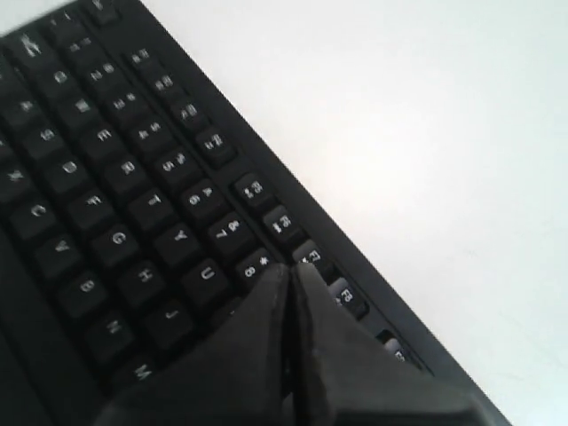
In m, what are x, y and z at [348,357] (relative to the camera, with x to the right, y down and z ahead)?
(0.010, 0.026, 0.070)

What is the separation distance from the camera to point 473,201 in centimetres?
22.1

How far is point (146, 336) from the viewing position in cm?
16.3

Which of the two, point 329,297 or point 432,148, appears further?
point 432,148

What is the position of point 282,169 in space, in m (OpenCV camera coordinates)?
(0.000, -0.011, 0.195)

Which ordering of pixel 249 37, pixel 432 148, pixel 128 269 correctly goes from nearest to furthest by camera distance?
pixel 128 269 → pixel 432 148 → pixel 249 37

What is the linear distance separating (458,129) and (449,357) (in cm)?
12.4

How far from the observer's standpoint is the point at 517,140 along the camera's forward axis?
239mm

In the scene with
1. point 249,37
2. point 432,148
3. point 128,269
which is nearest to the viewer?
point 128,269

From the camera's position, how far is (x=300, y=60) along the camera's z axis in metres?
0.251

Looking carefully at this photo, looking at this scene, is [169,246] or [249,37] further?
[249,37]

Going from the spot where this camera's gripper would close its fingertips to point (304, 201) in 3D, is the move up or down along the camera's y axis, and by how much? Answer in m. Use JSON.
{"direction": "up", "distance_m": 0.031}

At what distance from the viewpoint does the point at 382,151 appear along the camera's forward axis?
230mm

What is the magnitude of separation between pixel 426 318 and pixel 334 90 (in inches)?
5.04

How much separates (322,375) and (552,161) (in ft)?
0.738

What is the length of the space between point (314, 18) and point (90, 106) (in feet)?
0.468

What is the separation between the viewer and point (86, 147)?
0.189 metres

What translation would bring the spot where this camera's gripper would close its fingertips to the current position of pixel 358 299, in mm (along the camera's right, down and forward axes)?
(28, 7, 52)

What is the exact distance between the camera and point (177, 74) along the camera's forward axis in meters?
0.211

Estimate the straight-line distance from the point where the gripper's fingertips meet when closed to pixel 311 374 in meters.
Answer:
0.056

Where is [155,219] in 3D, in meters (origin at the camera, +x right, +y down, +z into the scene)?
(-0.052, 0.010, 0.179)

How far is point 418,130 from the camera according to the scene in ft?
0.777

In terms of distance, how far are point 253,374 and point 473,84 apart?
0.239 meters

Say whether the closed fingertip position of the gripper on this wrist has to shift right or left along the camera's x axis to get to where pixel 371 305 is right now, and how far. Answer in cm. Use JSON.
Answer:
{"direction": "right", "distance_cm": 3.3}

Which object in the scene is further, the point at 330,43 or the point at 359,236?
the point at 330,43

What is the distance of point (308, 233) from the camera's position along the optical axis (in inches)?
7.21

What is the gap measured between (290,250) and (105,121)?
0.336 ft
